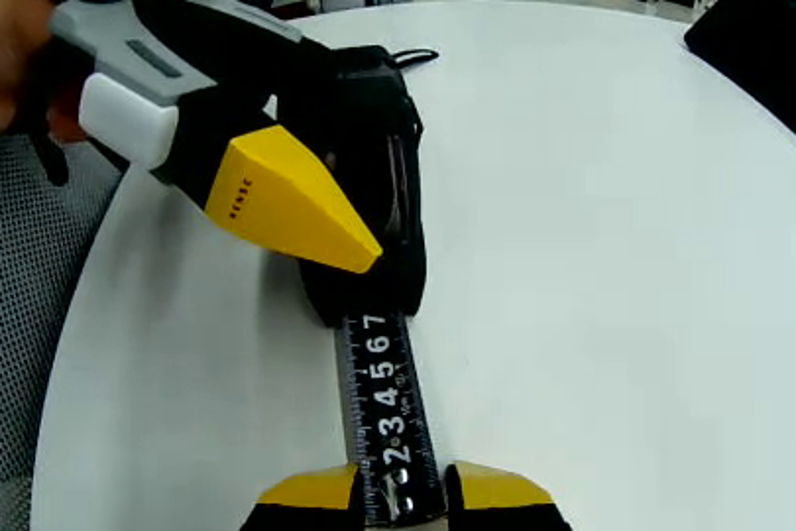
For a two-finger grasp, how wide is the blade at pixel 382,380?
Something like 0.9 inches.
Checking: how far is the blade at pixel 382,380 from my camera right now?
5.1 inches, roughly.
